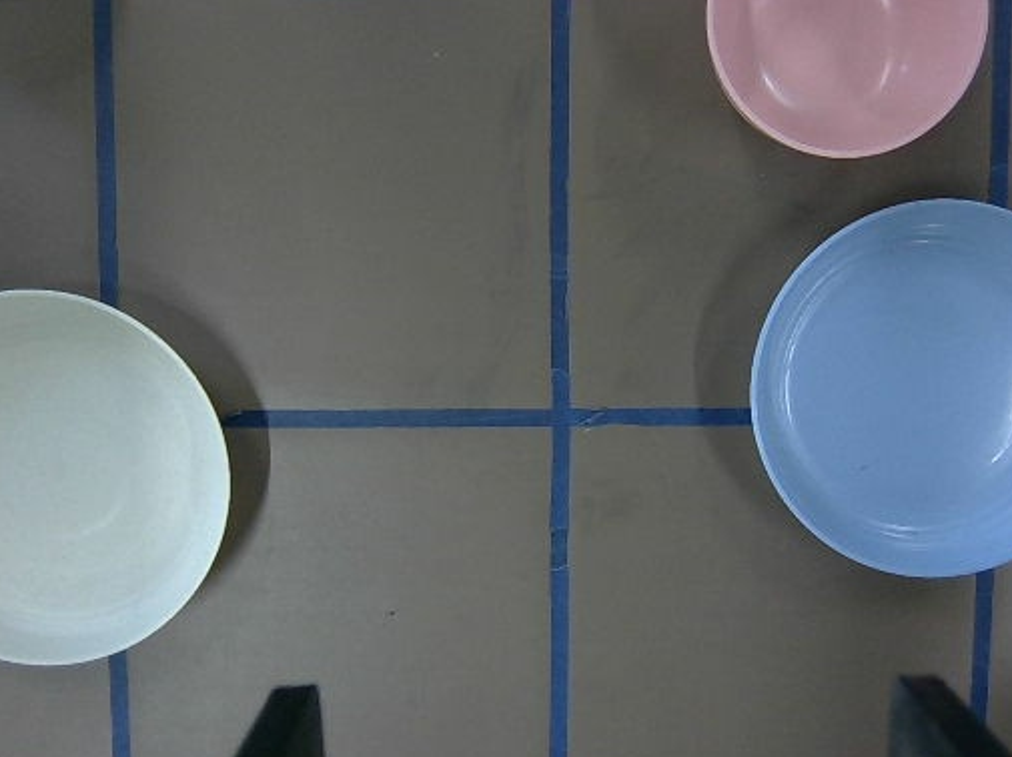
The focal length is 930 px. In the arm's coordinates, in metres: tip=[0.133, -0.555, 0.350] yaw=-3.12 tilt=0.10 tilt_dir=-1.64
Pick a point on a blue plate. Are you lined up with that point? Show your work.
Blue plate: pixel (938, 381)
Where the gripper would land: (550, 463)
Gap right in the picture ≈ 0.214 m
Gap up in the picture ≈ 0.041 m
Picture right, in the arm's axes = (cos(yaw), sin(yaw)) = (cos(-3.12), sin(-3.12)) = (-1.000, -0.022)
Picture up, in the arm's axes = (-sin(yaw), cos(yaw)) = (0.022, -1.000)
Move = gap right × picture right + gap up × picture up = 0.214 × (-1.000, -0.022) + 0.041 × (0.022, -1.000) = (-0.213, -0.046) m
Target = tip + move = (0.133, -0.555) + (-0.213, -0.046) = (-0.080, -0.601) m
Length of the move = √((-0.213)² + (-0.046)²) = 0.218 m
Lined up (within 0.02 m)? 0.218 ≥ 0.02, so no
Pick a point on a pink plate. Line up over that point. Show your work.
Pink plate: pixel (850, 5)
Where the gripper would land: (550, 463)
Gap right in the picture ≈ 0.163 m
Gap up in the picture ≈ 0.243 m
Picture right, in the arm's axes = (cos(yaw), sin(yaw)) = (cos(-3.12), sin(-3.12)) = (-1.000, -0.022)
Picture up, in the arm's axes = (-sin(yaw), cos(yaw)) = (0.022, -1.000)
Move = gap right × picture right + gap up × picture up = 0.163 × (-1.000, -0.022) + 0.243 × (0.022, -1.000) = (-0.158, -0.247) m
Target = tip + move = (0.133, -0.555) + (-0.158, -0.247) = (-0.025, -0.802) m
Length of the move = √((-0.158)² + (-0.247)²) = 0.293 m
Lined up to begin with (within 0.02 m)? 0.293 ≥ 0.02, so no
